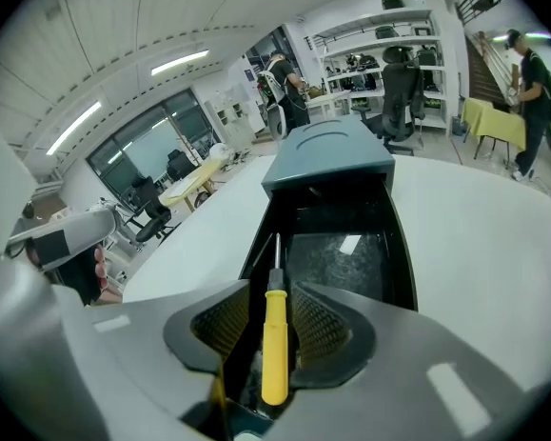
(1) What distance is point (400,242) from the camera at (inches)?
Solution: 3.5 in
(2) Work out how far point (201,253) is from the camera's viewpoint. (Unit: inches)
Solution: 9.7 in
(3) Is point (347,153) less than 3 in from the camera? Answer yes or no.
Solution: No
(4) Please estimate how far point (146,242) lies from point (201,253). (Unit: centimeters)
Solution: 355.4 cm
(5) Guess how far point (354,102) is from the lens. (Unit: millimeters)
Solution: 2234 mm
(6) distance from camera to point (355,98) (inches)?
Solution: 85.0 in
